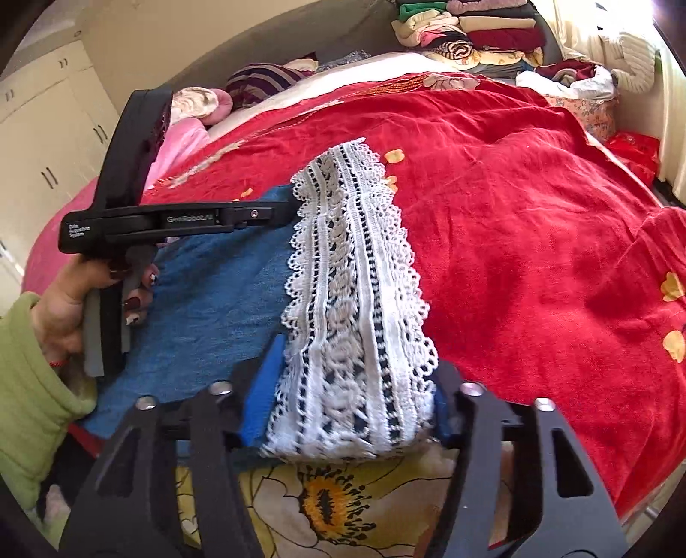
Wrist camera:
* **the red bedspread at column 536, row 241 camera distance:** 118 millimetres
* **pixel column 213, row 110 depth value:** 1125 millimetres
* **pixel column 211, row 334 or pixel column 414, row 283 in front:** Pixel column 414, row 283
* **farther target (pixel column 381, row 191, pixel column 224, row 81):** Pixel column 224, row 81
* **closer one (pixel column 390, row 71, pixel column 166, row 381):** Pixel column 166, row 381
